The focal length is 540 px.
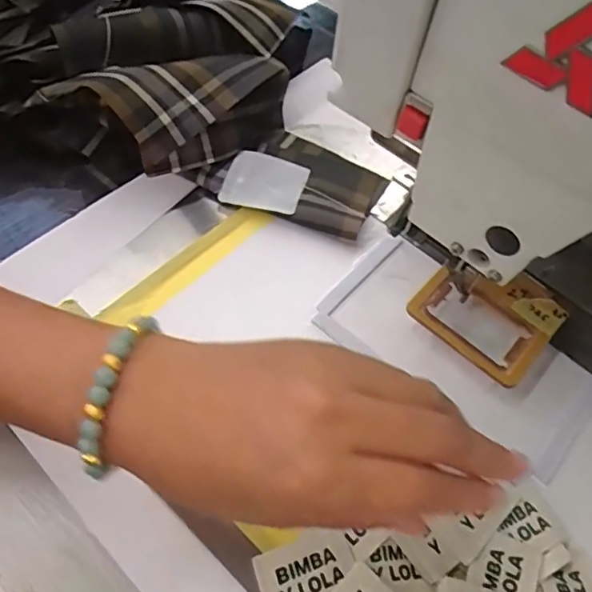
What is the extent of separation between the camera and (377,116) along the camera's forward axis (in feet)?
0.90

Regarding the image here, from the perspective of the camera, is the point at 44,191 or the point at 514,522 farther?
the point at 44,191

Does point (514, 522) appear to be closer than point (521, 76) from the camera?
No

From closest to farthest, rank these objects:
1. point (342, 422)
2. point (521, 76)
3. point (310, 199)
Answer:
point (342, 422) < point (521, 76) < point (310, 199)

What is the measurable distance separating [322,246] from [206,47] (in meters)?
0.19

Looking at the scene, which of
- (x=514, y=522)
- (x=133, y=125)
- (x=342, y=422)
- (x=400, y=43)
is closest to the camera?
(x=342, y=422)

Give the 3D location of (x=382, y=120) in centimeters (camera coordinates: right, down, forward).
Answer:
(4.4, -8.8, 27.3)

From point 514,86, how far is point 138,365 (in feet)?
0.59

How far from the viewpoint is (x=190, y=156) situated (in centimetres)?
38.3

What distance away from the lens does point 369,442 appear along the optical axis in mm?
183

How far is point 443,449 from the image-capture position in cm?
19.4

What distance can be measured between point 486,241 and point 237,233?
7.01 inches

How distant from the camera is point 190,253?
373 millimetres

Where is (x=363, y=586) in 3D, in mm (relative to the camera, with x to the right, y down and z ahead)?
(33, 141, 265)

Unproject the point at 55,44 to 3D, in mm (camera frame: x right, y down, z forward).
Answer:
(-175, -183, 397)

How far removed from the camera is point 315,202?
1.302 feet

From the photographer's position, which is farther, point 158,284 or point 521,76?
point 158,284

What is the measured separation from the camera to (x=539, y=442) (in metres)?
0.33

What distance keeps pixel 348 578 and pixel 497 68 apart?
23.9cm

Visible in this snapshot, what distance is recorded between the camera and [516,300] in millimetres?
357

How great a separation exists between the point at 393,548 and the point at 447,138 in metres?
0.21

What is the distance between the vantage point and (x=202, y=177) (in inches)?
15.83

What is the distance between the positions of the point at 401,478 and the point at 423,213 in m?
0.16
